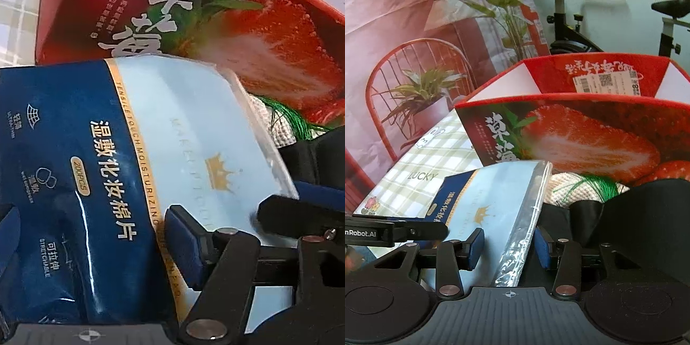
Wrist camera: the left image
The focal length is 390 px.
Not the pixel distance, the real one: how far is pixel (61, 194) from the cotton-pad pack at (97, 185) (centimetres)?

Best guess: 1.5 cm.

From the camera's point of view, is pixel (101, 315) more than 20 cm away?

no

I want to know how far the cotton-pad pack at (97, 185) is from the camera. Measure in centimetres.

15.8 cm.

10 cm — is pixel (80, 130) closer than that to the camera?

no

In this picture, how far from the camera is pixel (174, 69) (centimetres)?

Depth: 23.0 cm.

